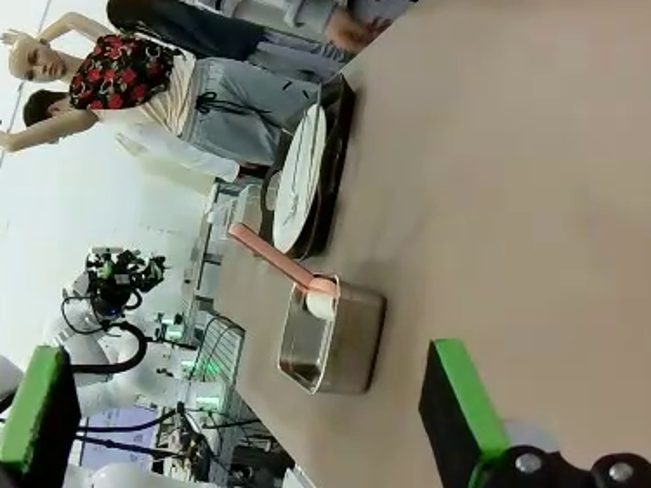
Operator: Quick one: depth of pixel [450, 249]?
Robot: about 54.5 centimetres
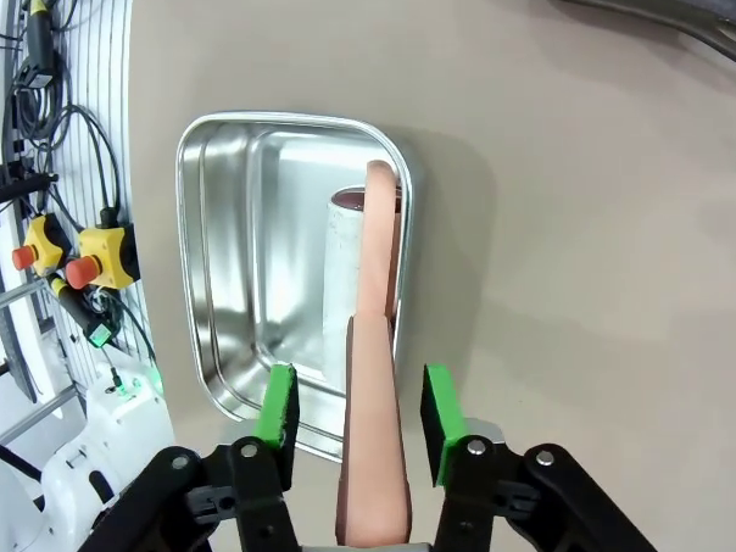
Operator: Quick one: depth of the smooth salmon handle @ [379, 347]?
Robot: about 15.3 centimetres
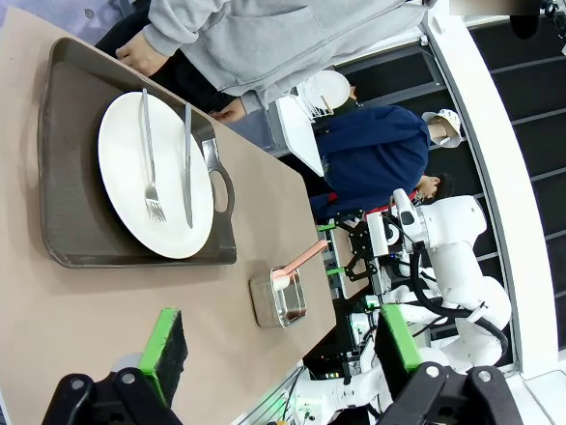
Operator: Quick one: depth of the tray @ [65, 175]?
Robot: about 34.0 centimetres
